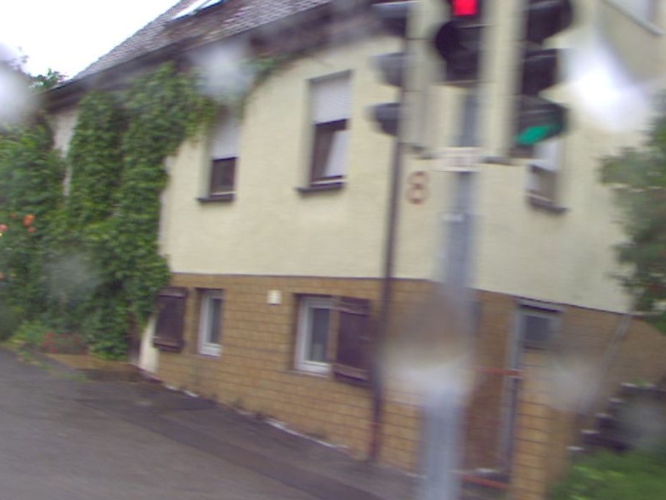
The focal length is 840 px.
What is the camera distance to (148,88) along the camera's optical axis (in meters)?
11.5

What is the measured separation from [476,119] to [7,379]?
7.28 metres

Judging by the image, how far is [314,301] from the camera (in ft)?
30.2

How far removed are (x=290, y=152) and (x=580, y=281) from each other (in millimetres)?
3567

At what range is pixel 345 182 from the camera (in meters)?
8.75

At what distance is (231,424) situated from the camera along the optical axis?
8.98 metres

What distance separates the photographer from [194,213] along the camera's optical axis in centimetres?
1089

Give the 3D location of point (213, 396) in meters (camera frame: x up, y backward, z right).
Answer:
(-1.71, -10.09, -1.44)

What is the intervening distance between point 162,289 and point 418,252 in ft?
14.9

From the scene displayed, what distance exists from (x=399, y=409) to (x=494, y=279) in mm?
1665

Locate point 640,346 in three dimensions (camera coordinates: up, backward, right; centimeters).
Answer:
(-116, -1030, 385)

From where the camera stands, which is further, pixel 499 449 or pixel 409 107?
pixel 499 449

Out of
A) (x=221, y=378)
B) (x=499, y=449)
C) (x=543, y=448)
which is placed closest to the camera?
(x=543, y=448)

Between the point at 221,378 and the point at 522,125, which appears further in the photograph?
the point at 221,378

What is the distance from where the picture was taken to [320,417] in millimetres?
8609

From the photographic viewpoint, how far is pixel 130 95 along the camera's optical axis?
12.0 m

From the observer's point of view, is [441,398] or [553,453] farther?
[553,453]

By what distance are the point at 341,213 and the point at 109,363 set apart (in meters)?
4.88

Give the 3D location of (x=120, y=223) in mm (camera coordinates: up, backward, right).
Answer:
(347, -11796, -2945)

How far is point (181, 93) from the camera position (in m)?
11.1

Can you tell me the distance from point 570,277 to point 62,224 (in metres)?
7.90

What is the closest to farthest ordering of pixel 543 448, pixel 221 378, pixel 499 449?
pixel 543 448, pixel 499 449, pixel 221 378

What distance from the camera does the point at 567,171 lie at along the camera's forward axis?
926cm
